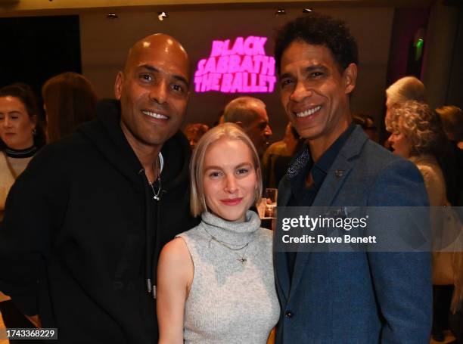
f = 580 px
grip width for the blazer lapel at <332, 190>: 0.1 meters
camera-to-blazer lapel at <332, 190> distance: 1.5 meters
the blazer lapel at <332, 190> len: 0.5 meters
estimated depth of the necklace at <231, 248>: 1.7 meters
